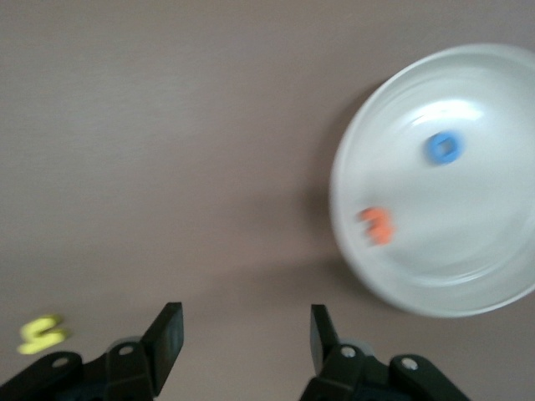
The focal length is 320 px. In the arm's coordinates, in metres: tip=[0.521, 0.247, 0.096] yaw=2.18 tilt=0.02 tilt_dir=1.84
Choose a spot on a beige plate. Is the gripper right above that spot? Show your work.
Beige plate: at (501, 276)
Where the gripper would land: (253, 259)
Error right in the image ≈ 0.203 m
Error up in the image ≈ -0.015 m
Image right, in the arm's axes = (cos(yaw), sin(yaw)) = (cos(2.18), sin(2.18)) = (-0.572, 0.820)
Image up, in the arm's axes = (-sin(yaw), cos(yaw)) = (-0.820, -0.572)
Move = error right · image right + error up · image up = 0.203 · (-0.572, 0.820) + (-0.015) · (-0.820, -0.572) = (-0.104, 0.175) m
Goal = tip + move = (0.521, 0.247) + (-0.104, 0.175) = (0.417, 0.422) m
Length of the move = √((-0.104)² + 0.175²) = 0.204 m
Lined up (within 0.02 m)? 0.204 ≥ 0.02, so no
